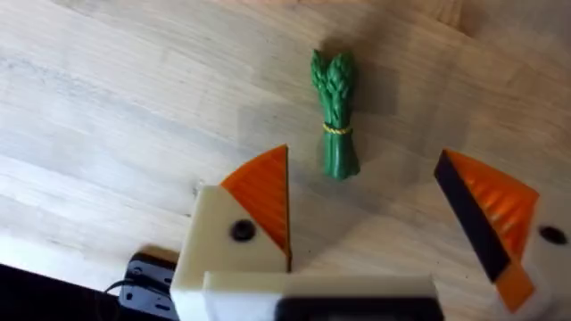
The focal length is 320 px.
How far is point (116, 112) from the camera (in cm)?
26.0
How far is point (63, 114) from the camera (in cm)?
26.1
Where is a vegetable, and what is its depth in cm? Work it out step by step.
Position in the image: (335, 114)
Edges: (332, 57), (338, 179)
Span in pixels = sqrt((338 - 332)**2 + (179 - 57)**2) = 122 px
Physical span ~ 9.0 cm
Distance = focal length * physical span / span in pixels = 320 * 9.0 / 122 = 23.6 cm
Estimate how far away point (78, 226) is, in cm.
29.7
